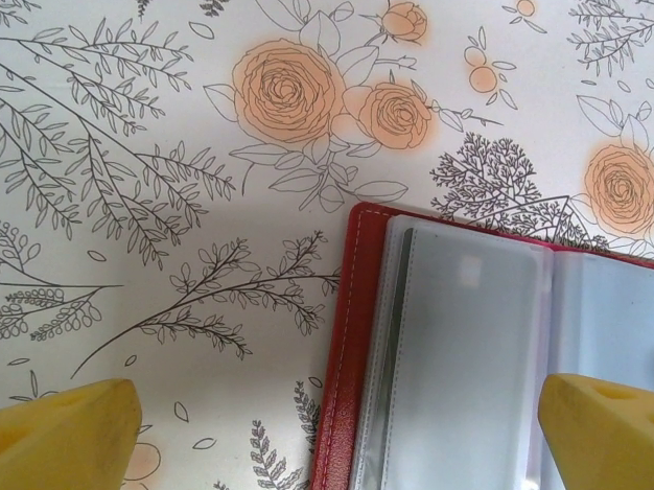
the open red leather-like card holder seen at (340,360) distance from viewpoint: 13.7 cm.
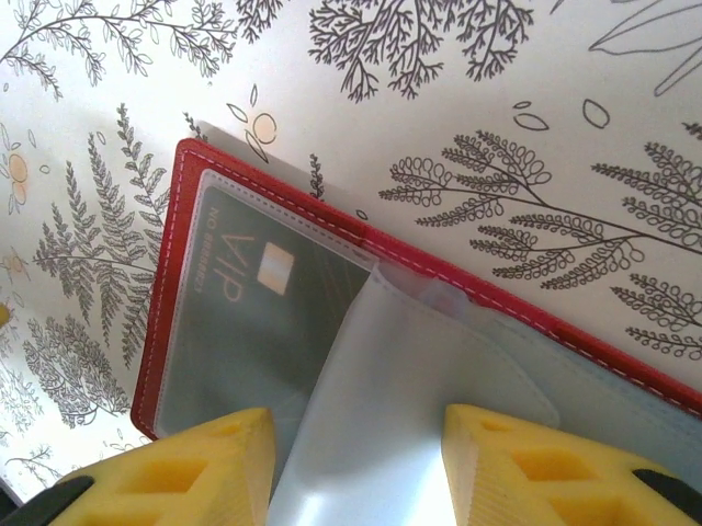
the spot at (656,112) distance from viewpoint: 6.8 cm.
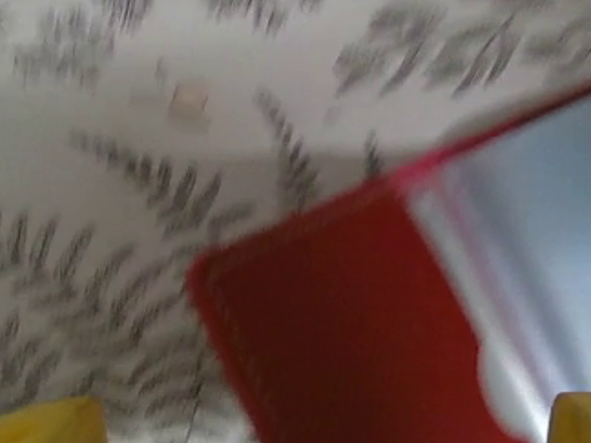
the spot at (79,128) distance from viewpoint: 16.1 cm.
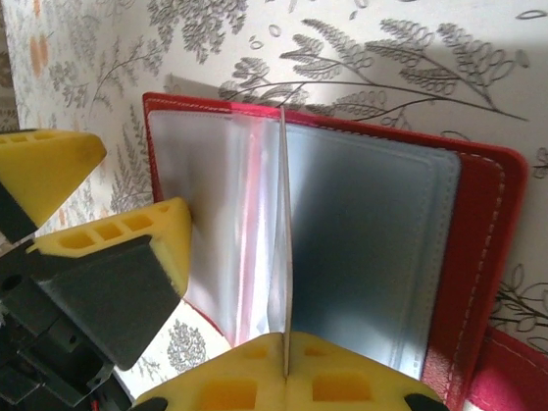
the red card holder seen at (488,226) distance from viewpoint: 8.2 cm.
